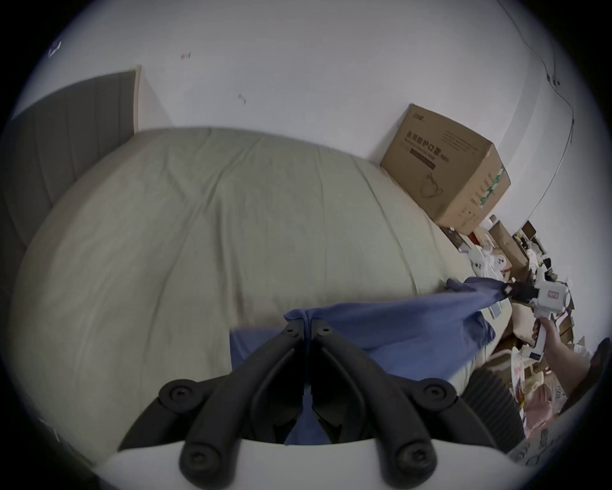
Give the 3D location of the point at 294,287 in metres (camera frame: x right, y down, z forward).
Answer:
(-0.019, 0.063, 0.271)

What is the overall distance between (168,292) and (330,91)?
104.3cm

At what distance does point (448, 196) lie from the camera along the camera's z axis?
64.9cm

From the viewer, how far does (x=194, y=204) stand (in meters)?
0.319

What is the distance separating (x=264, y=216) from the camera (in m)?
0.359

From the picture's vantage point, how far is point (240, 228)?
0.316 m

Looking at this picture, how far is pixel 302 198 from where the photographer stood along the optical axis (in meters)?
0.448

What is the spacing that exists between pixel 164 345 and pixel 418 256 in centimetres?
58.1

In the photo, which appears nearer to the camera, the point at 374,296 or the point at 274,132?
the point at 374,296

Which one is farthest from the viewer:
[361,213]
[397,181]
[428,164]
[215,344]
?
[397,181]

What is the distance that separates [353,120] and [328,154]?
1.021 feet

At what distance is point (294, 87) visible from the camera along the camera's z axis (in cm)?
66.5

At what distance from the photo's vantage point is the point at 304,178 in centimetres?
53.4

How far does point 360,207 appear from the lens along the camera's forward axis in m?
0.517

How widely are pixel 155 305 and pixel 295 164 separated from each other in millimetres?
575

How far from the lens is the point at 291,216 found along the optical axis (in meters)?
0.386

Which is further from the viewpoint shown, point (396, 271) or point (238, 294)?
point (396, 271)

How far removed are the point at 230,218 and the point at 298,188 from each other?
224mm

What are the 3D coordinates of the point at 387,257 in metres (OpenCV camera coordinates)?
(0.189, 0.027, 0.397)

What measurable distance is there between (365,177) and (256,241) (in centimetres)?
63.0

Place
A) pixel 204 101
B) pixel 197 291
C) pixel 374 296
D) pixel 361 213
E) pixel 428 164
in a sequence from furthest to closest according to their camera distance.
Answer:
pixel 428 164, pixel 204 101, pixel 361 213, pixel 374 296, pixel 197 291

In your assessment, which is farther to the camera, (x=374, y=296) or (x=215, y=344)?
(x=374, y=296)

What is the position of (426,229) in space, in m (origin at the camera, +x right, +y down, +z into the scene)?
(0.474, -0.063, 0.613)
